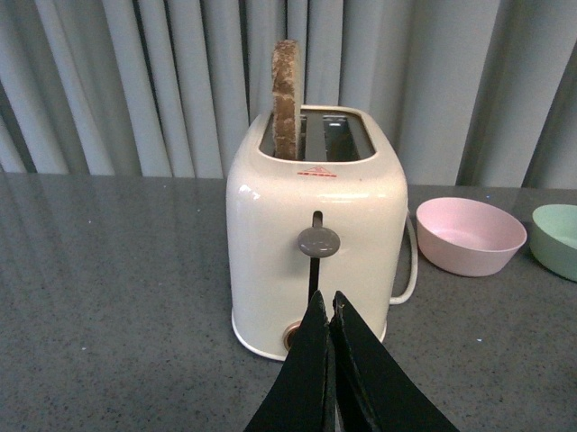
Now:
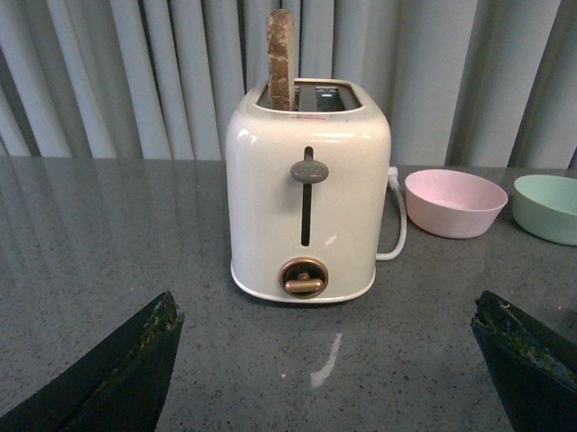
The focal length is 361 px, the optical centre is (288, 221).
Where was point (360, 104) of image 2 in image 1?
[372, 148]
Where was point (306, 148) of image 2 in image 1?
[315, 212]
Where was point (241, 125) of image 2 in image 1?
[242, 179]
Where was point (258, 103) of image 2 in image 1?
[261, 145]
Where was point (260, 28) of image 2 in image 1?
[264, 44]
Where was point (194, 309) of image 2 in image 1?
[192, 364]
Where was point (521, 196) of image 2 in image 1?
[541, 231]
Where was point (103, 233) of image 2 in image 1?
[98, 267]
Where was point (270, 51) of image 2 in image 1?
[274, 89]
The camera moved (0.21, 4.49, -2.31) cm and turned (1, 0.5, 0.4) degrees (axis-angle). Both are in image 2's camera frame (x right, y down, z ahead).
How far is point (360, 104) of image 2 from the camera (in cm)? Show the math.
In image 1: (372, 148)
Lens distortion: small
Without the rotation = (372, 148) rotated by (-1, -0.5, -0.4) degrees = (368, 154)
Shift in y = 154 - 104 = 50 px
Pixels from centre = 154 - 221 = -67 px
Depth = (focal length × move down - pixels from centre × move ahead) / shift = (361 × 4.49 - (-67) × (-2.31)) / 50 = (1620.89 - 154.77) / 50 = 1466.12 / 50 = 29.3 cm
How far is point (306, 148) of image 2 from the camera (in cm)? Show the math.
In image 1: (315, 212)
Lens distortion: small
Without the rotation = (315, 212) rotated by (-1, -0.5, -0.4) degrees = (312, 218)
Shift in y = 218 - 148 = 70 px
Pixels from centre = 218 - 221 = -3 px
Depth = (focal length × move down - pixels from centre × move ahead) / shift = (361 × 4.49 - (-3) × (-2.31)) / 70 = (1620.89 - 6.93) / 70 = 1613.96 / 70 = 23.1 cm
